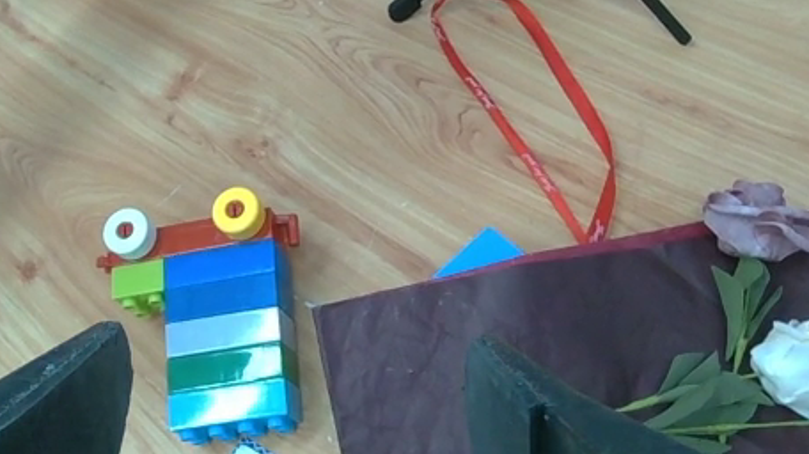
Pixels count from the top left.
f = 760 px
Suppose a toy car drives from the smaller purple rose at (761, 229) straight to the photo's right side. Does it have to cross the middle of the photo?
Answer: no
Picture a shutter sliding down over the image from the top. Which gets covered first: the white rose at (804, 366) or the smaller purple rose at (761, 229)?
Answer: the smaller purple rose
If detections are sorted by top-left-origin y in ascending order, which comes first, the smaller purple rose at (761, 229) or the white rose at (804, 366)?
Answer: the smaller purple rose
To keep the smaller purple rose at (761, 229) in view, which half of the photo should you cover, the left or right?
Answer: left
